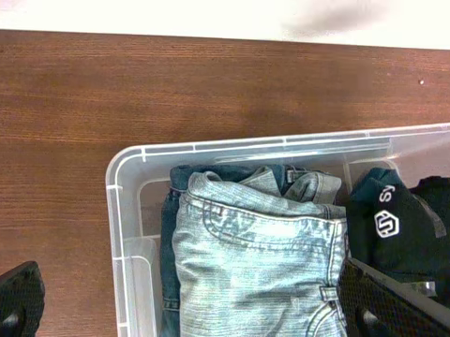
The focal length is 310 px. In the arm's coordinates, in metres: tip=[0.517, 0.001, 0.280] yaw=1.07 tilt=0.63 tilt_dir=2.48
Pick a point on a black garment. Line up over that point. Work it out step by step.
Black garment: at (430, 248)
Spot straight below the gripper: (167, 237)
Error right in the picture: about 0.234 m
Error up in the picture: about -0.007 m
Picture right, in the arm's axes = (cos(yaw), sin(yaw)) = (cos(1.07), sin(1.07)) = (0.480, 0.877)
Picture up, in the arm's axes = (-sin(yaw), cos(yaw)) = (-0.877, 0.480)
Move = error right * picture right + error up * picture up = 0.234 * (0.480, 0.877) + (-0.007) * (-0.877, 0.480) = (0.118, 0.202) m
Target = tip + move = (0.517, 0.001) + (0.118, 0.202) = (0.635, 0.203) m
Distance to move = sqrt(0.118^2 + 0.202^2) = 0.234 m
Lined up already (within 0.02 m)? 0.234 >= 0.02, so no
